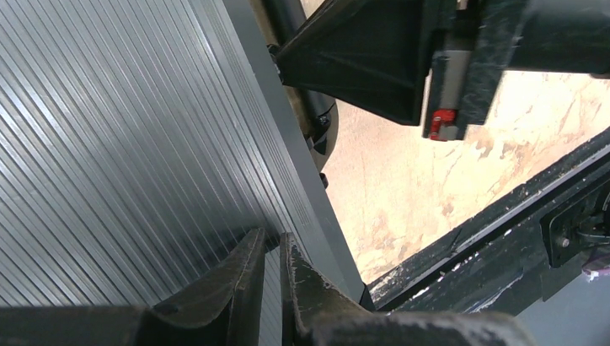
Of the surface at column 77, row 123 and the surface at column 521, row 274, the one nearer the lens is the surface at column 77, row 123.
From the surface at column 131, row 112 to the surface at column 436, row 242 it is 30.0cm.
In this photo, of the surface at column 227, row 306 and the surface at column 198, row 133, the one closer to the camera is the surface at column 227, row 306.
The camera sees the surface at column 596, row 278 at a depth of 46.4cm.
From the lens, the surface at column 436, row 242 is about 34.3cm away.
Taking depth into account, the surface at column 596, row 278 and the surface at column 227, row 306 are 55.5cm apart.
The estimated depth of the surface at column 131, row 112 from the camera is 11.8cm.
